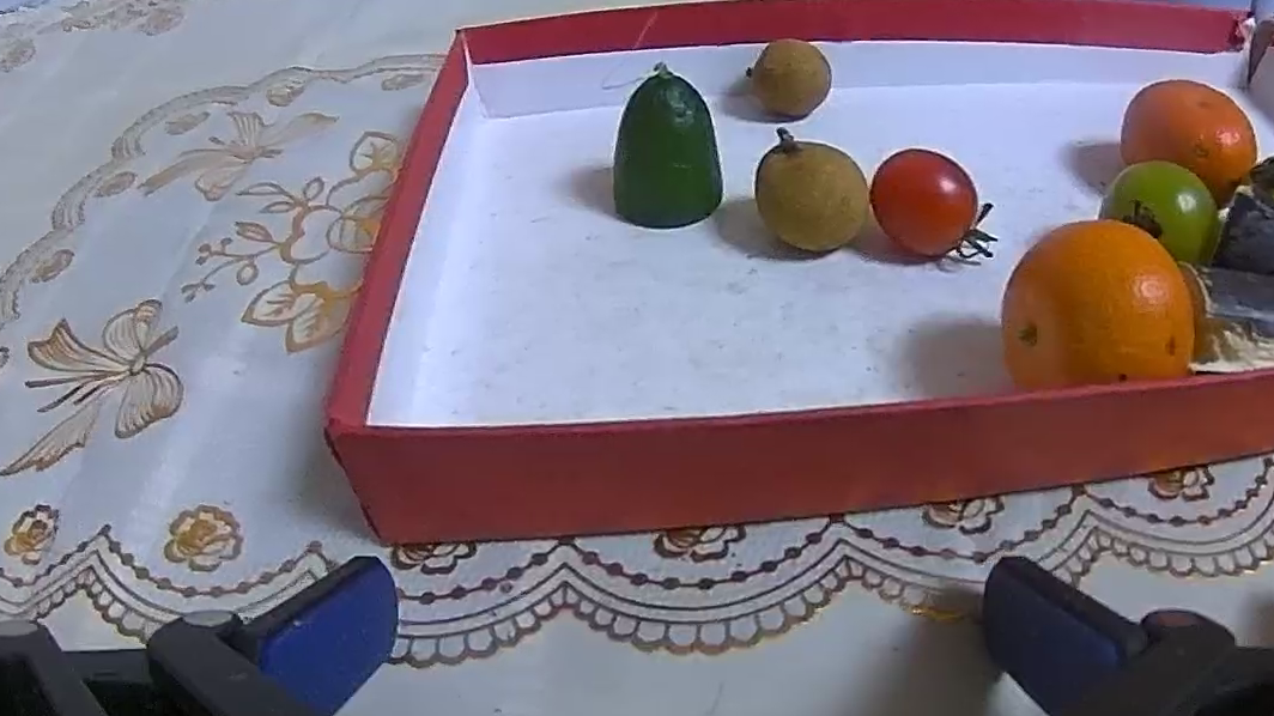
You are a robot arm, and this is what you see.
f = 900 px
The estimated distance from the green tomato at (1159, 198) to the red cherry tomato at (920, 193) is 6.2 centimeters.
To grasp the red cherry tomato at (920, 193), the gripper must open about 2.9 centimeters.
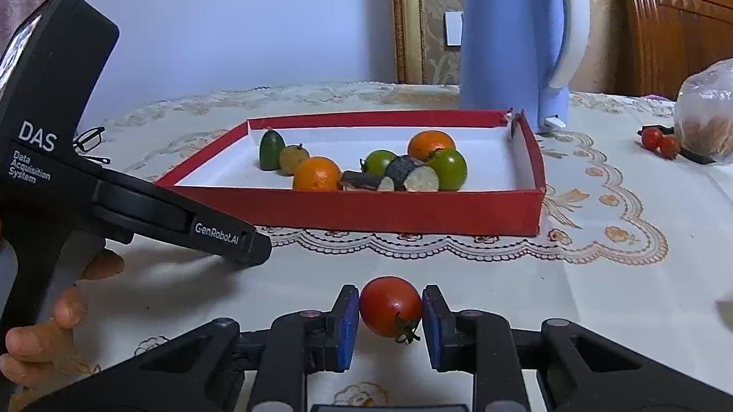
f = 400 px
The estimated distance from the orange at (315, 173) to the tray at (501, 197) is 13.0 centimeters.
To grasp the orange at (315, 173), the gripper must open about 3.5 centimeters.
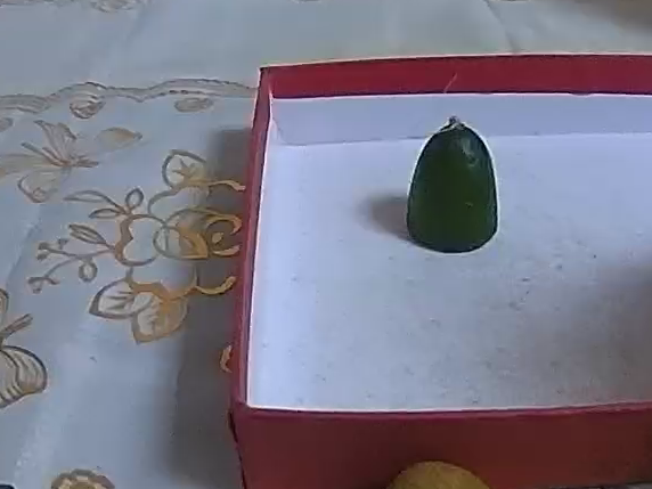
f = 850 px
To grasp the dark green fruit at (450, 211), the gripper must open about 2.8 centimeters.
